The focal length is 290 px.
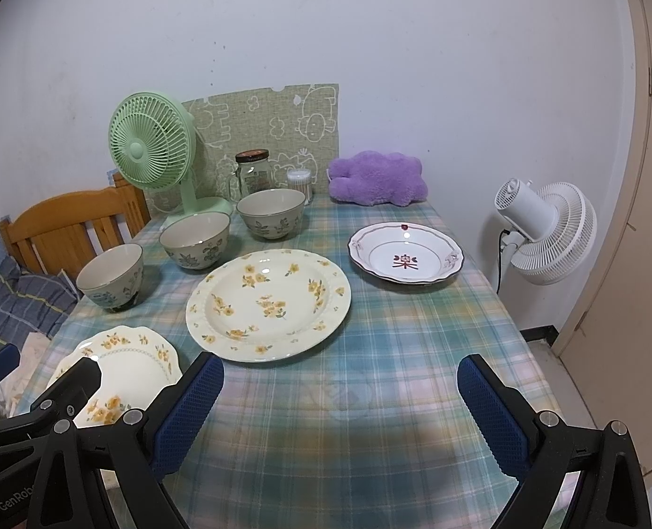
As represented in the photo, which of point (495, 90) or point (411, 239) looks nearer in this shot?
point (411, 239)

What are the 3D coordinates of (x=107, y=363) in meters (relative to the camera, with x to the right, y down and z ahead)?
(-0.273, 0.119, 0.269)

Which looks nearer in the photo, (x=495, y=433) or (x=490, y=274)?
(x=495, y=433)

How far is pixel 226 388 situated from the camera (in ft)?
0.88

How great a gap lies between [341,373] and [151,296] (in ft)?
1.05

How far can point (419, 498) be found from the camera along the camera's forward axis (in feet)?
0.54

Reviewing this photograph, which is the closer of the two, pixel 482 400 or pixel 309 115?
pixel 482 400

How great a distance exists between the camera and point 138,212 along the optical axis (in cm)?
68.3

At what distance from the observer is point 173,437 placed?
6.5 cm

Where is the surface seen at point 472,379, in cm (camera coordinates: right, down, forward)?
(5.3, 4.2, 9.1)

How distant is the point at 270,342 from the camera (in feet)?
0.92

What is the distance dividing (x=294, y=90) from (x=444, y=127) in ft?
1.22

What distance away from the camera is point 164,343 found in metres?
0.28

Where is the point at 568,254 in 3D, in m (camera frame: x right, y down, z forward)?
(0.529, -0.027, 0.471)

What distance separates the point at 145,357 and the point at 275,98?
58.6 cm

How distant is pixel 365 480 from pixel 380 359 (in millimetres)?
134

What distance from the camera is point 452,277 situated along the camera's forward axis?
405mm

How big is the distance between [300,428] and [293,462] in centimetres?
3.5

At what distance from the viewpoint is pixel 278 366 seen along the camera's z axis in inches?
11.52

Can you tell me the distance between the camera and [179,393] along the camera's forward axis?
0.252 ft

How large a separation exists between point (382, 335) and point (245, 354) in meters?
0.15

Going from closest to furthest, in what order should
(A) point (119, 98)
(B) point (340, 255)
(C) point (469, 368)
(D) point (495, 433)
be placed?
(D) point (495, 433), (C) point (469, 368), (B) point (340, 255), (A) point (119, 98)

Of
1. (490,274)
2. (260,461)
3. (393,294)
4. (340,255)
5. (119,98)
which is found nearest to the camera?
(260,461)
